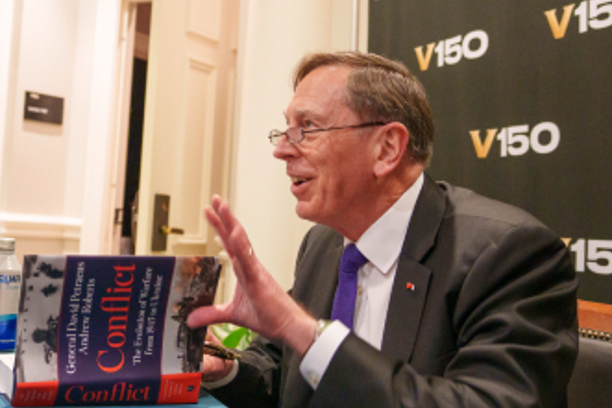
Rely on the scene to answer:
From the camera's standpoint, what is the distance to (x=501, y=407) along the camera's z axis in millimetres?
1105

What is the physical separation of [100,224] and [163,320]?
4.09m

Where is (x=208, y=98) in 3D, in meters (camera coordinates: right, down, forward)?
(-0.57, -0.61, 4.56)

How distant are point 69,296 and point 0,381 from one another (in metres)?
0.19

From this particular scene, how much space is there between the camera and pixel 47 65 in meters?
4.97

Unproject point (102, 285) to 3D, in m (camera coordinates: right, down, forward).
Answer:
(-0.27, 0.11, 1.04)

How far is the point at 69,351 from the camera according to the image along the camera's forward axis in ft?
3.41

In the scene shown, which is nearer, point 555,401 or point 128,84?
point 555,401

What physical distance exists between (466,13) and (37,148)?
130 inches

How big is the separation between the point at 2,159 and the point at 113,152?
72 centimetres

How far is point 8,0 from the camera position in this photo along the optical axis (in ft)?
15.4

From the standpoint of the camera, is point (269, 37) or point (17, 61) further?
point (17, 61)

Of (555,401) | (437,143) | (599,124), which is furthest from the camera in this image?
(437,143)

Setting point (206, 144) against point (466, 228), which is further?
point (206, 144)

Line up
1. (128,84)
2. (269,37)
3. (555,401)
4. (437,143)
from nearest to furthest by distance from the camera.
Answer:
1. (555,401)
2. (437,143)
3. (269,37)
4. (128,84)

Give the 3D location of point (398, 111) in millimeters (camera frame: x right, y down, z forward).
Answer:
(164, -174, 1535)

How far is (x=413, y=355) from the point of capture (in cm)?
129

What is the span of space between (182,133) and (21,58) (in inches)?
52.0

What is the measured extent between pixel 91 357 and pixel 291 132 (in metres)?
0.67

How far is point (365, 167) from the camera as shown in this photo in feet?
4.96

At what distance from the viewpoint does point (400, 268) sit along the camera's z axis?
1351 mm

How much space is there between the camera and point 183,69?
426 centimetres

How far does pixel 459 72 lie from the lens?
245 centimetres
